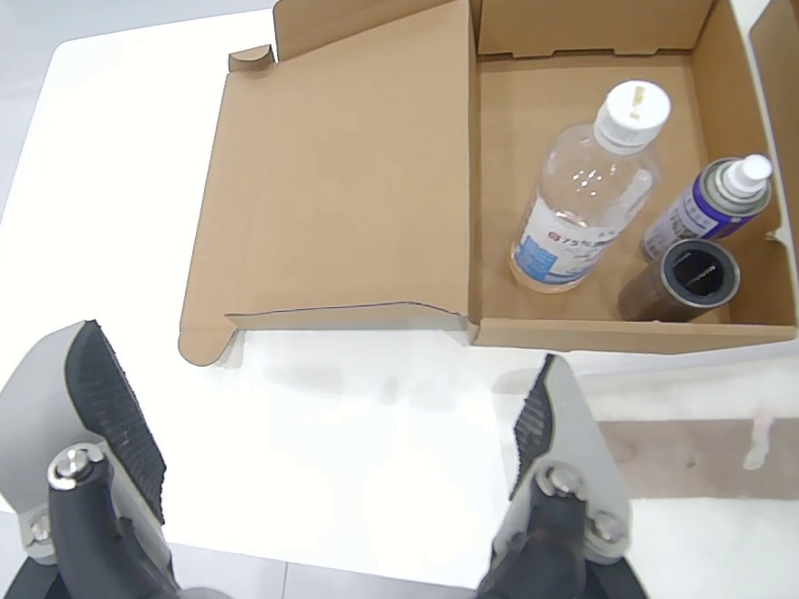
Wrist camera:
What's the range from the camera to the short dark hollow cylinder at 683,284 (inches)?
11.8 inches
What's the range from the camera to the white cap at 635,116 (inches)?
7.9 inches
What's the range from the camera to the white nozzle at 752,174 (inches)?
9.9 inches
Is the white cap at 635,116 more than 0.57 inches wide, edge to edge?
Yep
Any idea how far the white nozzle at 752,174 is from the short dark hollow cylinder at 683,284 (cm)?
7.9 centimetres
